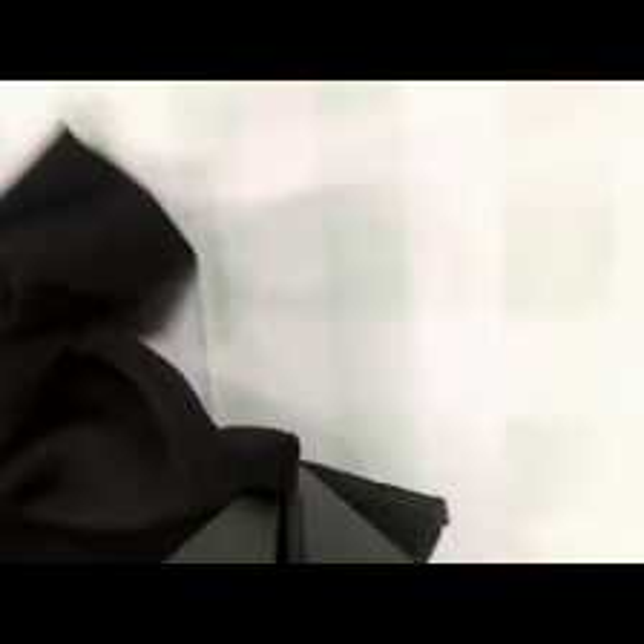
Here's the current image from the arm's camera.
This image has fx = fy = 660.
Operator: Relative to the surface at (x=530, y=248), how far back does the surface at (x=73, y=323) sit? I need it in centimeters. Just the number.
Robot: 7.5
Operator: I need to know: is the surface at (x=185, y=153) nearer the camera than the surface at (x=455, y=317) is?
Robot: Nope
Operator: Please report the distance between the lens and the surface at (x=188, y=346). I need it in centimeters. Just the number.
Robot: 35.5
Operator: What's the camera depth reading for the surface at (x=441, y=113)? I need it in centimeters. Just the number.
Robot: 26.5
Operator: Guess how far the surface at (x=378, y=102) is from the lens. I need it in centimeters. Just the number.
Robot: 27.8
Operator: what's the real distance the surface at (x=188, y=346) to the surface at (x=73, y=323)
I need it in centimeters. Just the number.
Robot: 6.0
